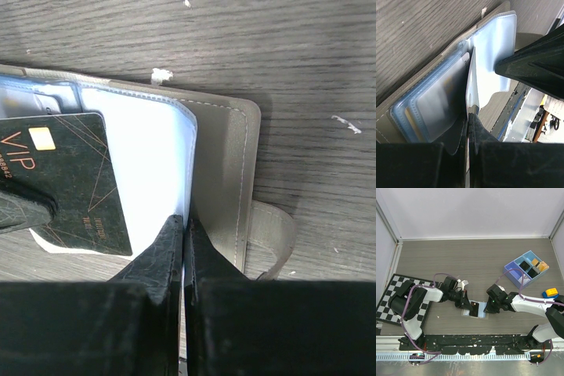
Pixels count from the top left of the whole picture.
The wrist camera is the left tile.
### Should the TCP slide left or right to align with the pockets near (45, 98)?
Left.

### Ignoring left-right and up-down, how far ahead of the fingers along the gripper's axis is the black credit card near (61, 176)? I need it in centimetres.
Around 2.2cm.

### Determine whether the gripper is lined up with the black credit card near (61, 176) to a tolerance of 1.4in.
Nope.

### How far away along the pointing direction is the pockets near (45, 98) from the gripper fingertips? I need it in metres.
Around 0.038m.

